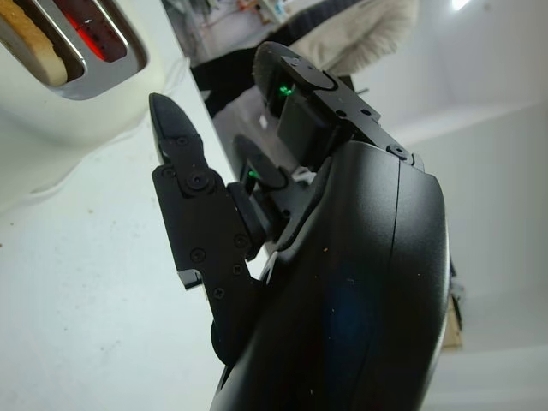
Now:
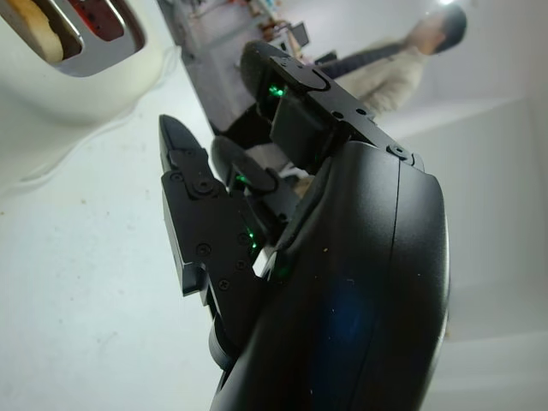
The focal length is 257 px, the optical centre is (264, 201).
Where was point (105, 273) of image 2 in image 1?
[110, 282]
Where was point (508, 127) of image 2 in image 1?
[520, 132]
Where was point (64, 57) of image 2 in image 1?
[68, 80]
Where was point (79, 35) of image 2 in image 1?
[82, 58]
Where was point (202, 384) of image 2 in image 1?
[204, 394]
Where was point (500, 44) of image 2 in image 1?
[511, 49]
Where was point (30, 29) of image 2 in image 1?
[35, 55]
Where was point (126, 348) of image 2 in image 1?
[128, 356]
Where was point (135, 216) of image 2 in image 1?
[140, 225]
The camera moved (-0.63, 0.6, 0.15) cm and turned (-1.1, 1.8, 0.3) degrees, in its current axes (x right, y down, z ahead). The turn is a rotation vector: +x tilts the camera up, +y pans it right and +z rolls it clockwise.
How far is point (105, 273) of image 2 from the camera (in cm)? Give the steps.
Match in image 1: (110, 282)
Lens distortion: small
With the camera's turn undone = (110, 282) rotated by (1.1, -1.8, -0.3) degrees = (100, 279)
Parallax in y = 279 - 273 = 6 px, too small to triangulate
Depth by eye: about 25.9 cm
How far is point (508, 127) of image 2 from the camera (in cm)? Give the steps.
Match in image 1: (520, 132)
Lens distortion: too large to triangulate
Depth by eye: about 248.9 cm
